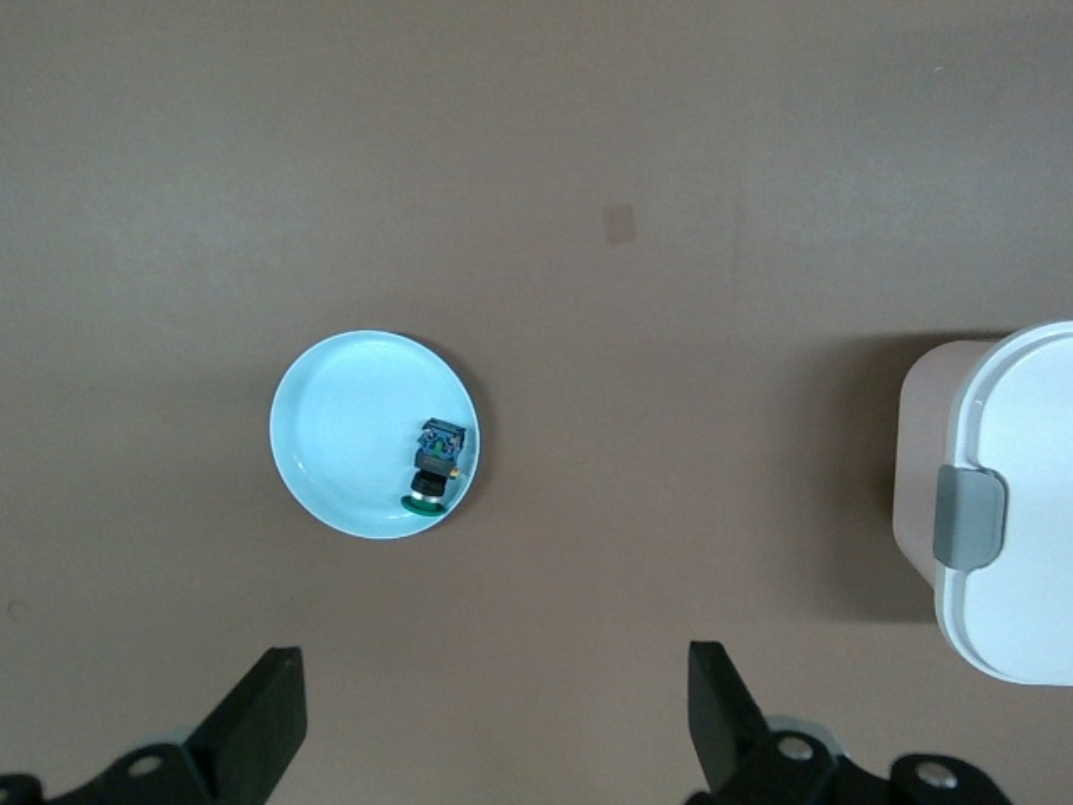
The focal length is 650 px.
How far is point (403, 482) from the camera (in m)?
0.583
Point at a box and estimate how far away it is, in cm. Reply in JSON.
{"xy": [1006, 503], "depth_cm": 39.4}
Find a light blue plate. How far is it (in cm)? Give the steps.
Position in the image: (346, 435)
Edge pixels: (269, 435), (480, 435)
Apparent size = 480 - 269 = 211 px
True size ≈ 18.7 cm
Depth = focal length * true size / apparent size = 650 * 18.7 / 211 = 57.6 cm
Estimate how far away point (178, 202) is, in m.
0.552
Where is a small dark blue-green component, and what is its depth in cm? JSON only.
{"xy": [435, 462], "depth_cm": 54.8}
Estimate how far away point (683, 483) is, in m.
0.567
